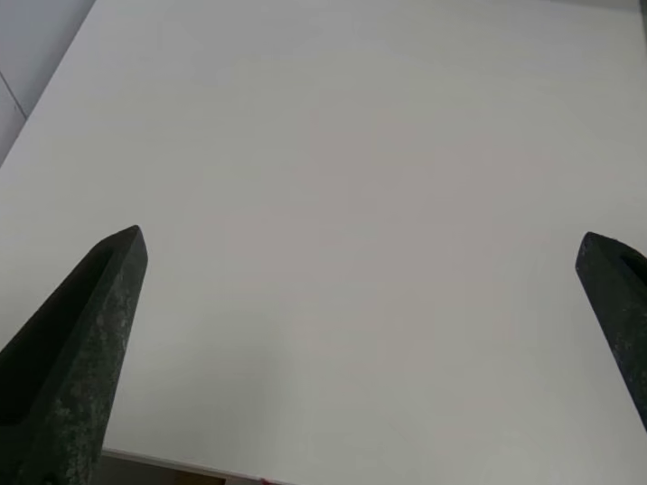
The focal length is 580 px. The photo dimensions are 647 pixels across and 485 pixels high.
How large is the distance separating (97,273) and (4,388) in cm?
2.9

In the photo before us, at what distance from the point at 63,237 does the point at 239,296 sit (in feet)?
0.357

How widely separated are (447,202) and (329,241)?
7.7 cm

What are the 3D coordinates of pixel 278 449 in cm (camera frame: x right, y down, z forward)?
(-2.1, 9.8, 27.2)

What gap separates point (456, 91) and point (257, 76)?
13.7 cm

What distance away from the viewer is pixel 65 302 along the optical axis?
0.315 feet

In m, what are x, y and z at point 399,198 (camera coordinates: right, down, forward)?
(0.046, -0.026, 0.354)

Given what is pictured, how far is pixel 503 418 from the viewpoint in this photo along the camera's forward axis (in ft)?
0.933

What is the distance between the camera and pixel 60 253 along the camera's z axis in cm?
32.4

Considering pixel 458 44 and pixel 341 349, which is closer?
pixel 341 349

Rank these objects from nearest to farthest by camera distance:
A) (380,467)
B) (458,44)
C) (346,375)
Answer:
1. (380,467)
2. (346,375)
3. (458,44)

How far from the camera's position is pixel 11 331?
30.0cm

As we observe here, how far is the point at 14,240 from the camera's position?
1.074 ft

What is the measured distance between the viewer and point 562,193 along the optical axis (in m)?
0.360

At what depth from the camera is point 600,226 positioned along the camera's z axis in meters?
0.349

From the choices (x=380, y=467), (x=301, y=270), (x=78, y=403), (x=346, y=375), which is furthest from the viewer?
(x=301, y=270)

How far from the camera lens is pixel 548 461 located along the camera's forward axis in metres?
0.274

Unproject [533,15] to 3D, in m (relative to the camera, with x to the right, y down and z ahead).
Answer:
(0.161, -0.173, 0.451)

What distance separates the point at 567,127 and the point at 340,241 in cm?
17.9

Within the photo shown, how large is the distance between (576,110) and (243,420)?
0.982 ft

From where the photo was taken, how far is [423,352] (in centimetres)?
30.1

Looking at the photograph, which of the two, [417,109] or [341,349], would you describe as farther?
[417,109]

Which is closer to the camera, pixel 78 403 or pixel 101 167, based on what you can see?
pixel 78 403
